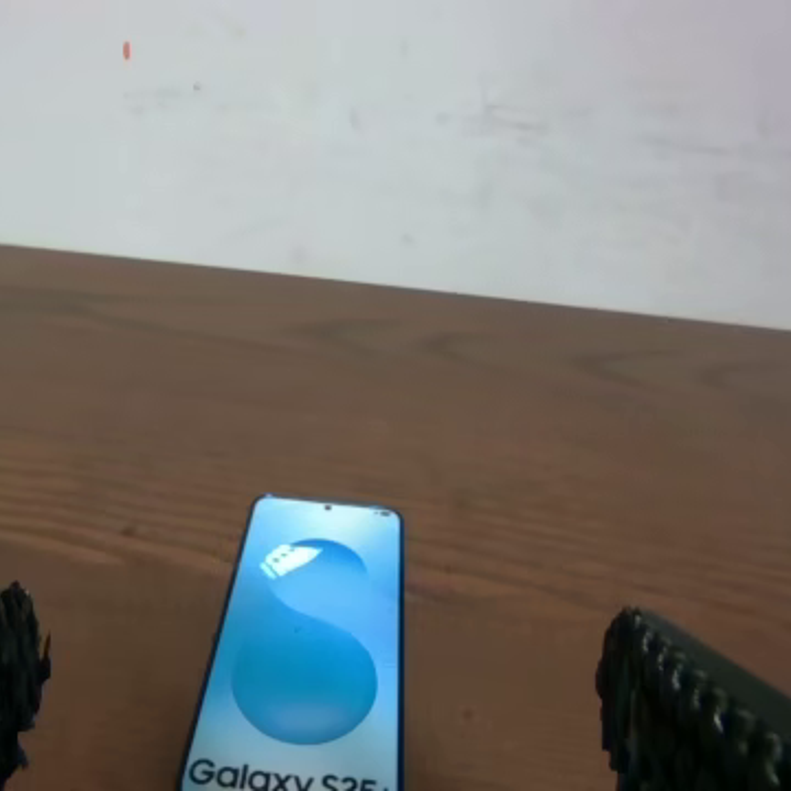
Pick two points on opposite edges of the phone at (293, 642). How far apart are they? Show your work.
Real span ≈ 7.3 cm
Edge pixels: (216, 642), (400, 642)
Span in pixels = 400 - 216 = 184 px
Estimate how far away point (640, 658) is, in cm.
8.8
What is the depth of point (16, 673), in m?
0.096
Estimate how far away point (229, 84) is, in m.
0.542
